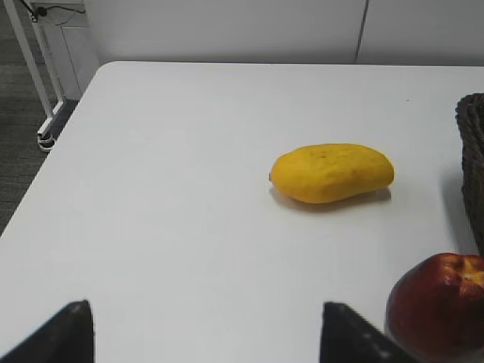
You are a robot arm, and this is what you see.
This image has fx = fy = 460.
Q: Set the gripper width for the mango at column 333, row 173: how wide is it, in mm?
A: 62
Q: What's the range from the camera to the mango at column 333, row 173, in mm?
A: 442
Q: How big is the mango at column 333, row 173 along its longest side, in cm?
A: 12.1
